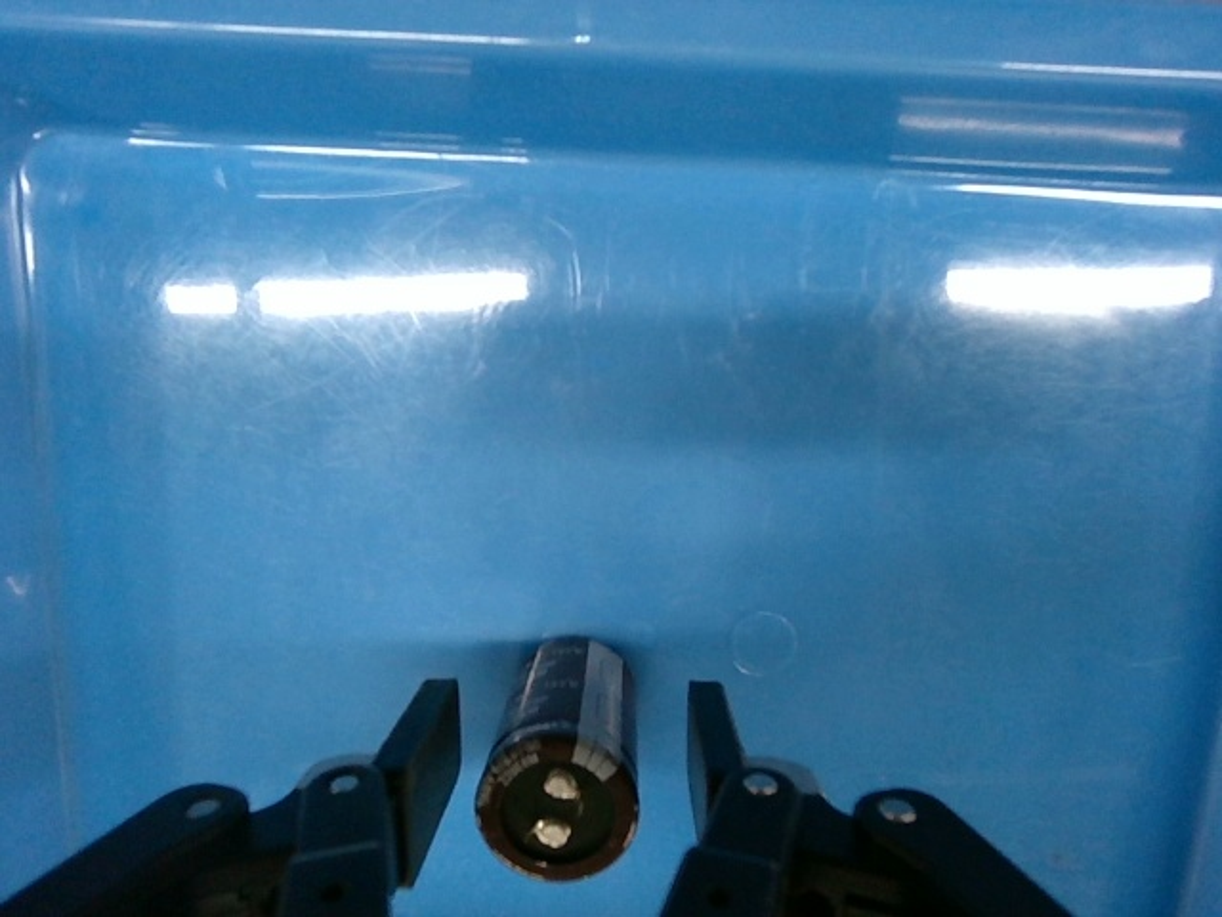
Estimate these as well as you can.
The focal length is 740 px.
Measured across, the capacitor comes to 3cm.
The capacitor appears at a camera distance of 13cm.
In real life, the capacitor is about 5cm long.
